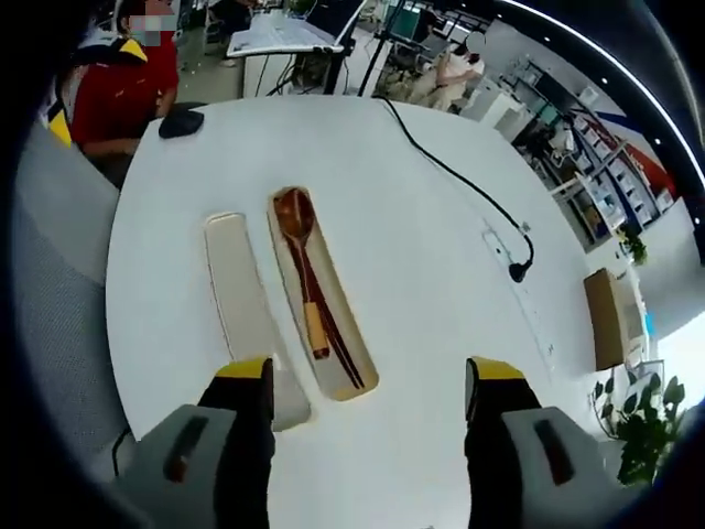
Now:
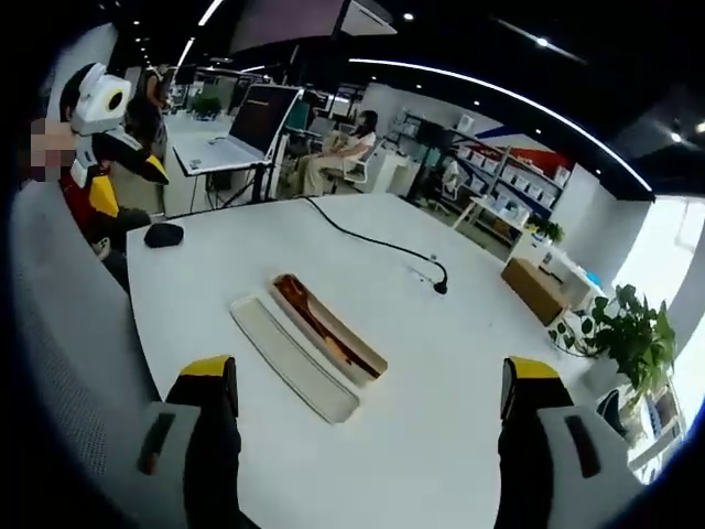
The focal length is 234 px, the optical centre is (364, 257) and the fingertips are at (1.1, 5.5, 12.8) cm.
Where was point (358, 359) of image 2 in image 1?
[342, 350]
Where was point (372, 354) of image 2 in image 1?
[364, 352]
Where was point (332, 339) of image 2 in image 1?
[317, 308]
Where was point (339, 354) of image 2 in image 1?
[317, 335]
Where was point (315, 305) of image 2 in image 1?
[318, 246]
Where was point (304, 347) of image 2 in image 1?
[274, 306]
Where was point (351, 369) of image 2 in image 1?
[323, 366]
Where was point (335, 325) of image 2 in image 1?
[332, 286]
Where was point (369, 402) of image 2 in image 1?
[328, 421]
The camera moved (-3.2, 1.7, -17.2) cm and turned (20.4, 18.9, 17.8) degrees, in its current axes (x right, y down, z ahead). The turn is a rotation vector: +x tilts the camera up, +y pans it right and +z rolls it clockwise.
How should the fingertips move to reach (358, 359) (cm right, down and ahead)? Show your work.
In image 1: (342, 350)
Lens distortion: small
With the camera's turn undone = (342, 350) rotated by (-20.4, -18.9, -17.8) degrees = (299, 499)
Shift in y = 499 - 359 = 140 px
Pixels from centre = 499 - 257 = 242 px
Depth = (focal length · move down - pixels from centre · move ahead) / shift = (234 · 1.7 - 242 · (-17.2)) / 140 = (397.8 - (-4162.4)) / 140 = 4560.2 / 140 = 32.6 cm
Right of the camera ≈ -0.9 cm
Down from the camera ≈ 15.2 cm
Offset = (right, down, depth) - fingertips = (-0.9, 15.2, 32.6) - (1.1, 5.5, 12.8) = (-2.0, 9.7, 19.8) cm
If I closed now, would that point be between the fingertips? no
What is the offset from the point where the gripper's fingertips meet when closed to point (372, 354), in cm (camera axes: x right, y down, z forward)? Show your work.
In image 1: (364, 352)
Lens distortion: small
With the camera's turn undone = (364, 352) rotated by (-20.4, -18.9, -17.8) degrees = (329, 485)
Shift in y = 485 - 354 = 131 px
Pixels from centre = 485 - 257 = 228 px
Depth = (focal length · move down - pixels from centre · move ahead) / shift = (234 · 1.7 - 228 · (-17.2)) / 131 = (397.8 - (-3921.6)) / 131 = 4319.4 / 131 = 33.0 cm
Right of the camera ≈ 1.2 cm
Down from the camera ≈ 14.5 cm
Offset = (right, down, depth) - fingertips = (1.2, 14.5, 33.0) - (1.1, 5.5, 12.8) = (0.1, 9.0, 20.2) cm
If I closed now, would that point be between the fingertips? no
